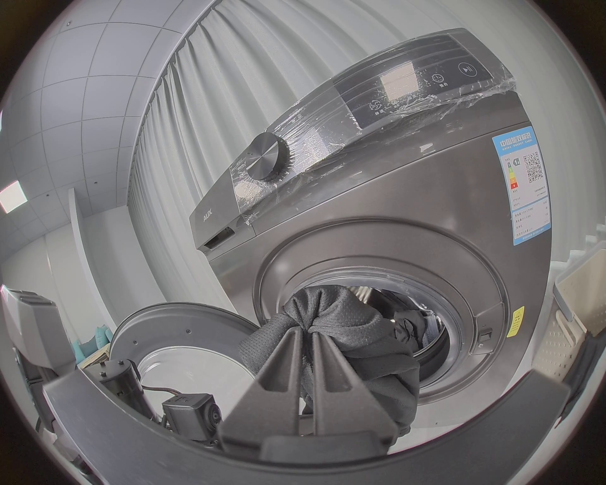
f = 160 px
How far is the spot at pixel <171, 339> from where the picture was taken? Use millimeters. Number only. 238
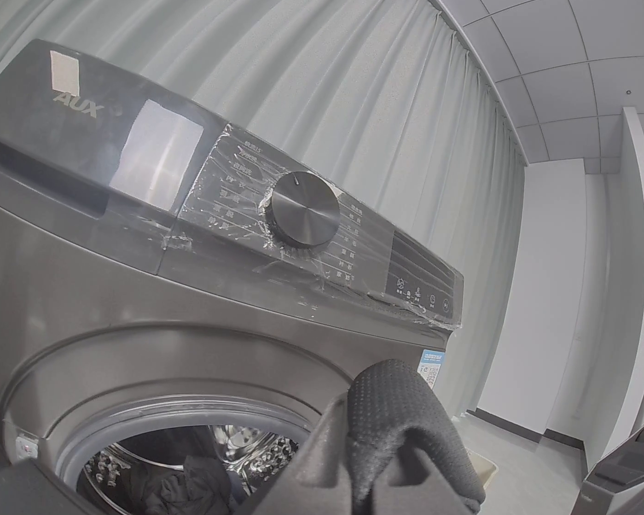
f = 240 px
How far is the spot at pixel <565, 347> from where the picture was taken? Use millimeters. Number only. 1376
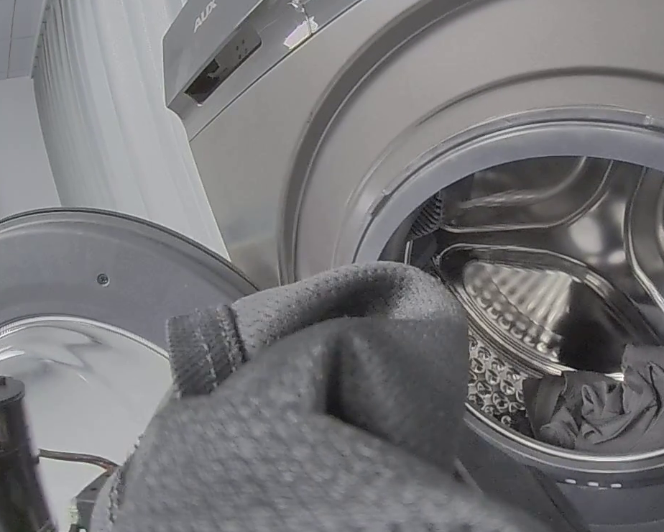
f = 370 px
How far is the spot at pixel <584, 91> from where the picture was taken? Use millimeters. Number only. 133
